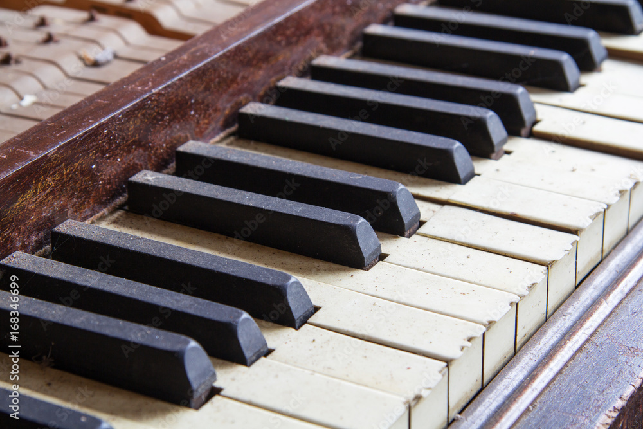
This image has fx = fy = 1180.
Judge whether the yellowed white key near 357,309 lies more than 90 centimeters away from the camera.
no
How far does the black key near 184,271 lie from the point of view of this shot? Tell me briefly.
Close to 38.2 centimeters.
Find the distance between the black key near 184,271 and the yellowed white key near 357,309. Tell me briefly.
Roughly 5.8 centimeters.
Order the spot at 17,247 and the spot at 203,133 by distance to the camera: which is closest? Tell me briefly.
the spot at 17,247
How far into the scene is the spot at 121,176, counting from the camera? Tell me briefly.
Approximately 43.7 centimeters.
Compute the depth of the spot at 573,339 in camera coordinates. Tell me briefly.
Its depth is about 38.5 centimeters.
